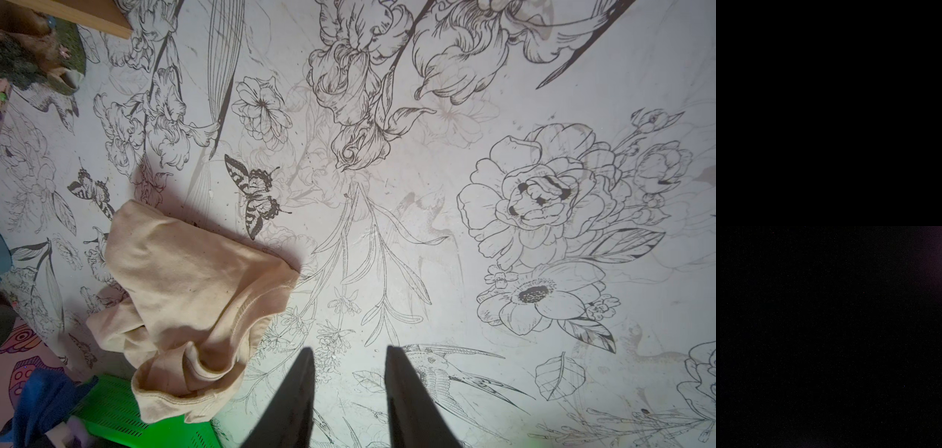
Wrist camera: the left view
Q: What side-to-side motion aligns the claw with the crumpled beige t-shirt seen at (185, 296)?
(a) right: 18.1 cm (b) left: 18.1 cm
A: b
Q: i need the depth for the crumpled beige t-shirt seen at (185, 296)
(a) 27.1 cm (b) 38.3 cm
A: a
